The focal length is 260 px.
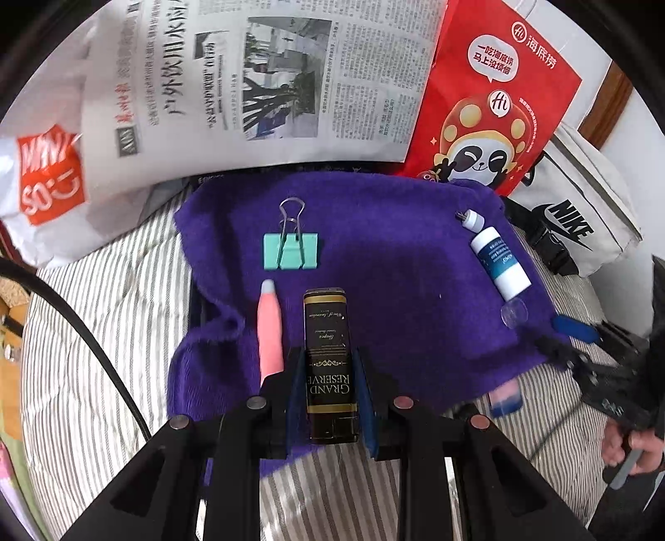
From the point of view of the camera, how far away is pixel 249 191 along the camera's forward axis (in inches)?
8.01

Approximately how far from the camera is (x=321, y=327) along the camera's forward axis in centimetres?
12.3

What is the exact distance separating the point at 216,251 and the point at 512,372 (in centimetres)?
26.3

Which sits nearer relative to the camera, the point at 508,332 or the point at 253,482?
the point at 253,482

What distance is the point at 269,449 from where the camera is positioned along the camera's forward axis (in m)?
0.063

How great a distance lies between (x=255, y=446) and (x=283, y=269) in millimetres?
150

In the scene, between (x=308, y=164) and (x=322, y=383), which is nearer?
(x=322, y=383)

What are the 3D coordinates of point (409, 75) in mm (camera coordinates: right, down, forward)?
(69, -180, 151)

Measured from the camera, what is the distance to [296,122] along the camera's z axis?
165mm

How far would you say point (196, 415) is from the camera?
0.360 ft

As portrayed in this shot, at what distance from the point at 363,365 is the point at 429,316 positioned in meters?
0.123

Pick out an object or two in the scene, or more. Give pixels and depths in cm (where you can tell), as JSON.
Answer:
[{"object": "mint binder clip", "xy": [290, 249], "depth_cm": 19.3}, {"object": "red panda bag", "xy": [491, 104], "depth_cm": 17.5}, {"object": "clear suction cup", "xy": [514, 312]}, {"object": "pink pen-like tube", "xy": [270, 325], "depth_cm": 16.4}, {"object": "newspaper", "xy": [290, 83], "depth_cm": 14.2}, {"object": "purple towel", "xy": [395, 258], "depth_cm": 22.4}]

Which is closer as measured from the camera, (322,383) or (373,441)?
(373,441)

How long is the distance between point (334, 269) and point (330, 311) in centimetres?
8.4

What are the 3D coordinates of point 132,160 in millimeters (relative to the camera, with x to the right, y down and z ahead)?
(-102, -67, 91)

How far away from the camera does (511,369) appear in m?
0.179

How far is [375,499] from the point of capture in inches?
5.05

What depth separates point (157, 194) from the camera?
7.86 inches
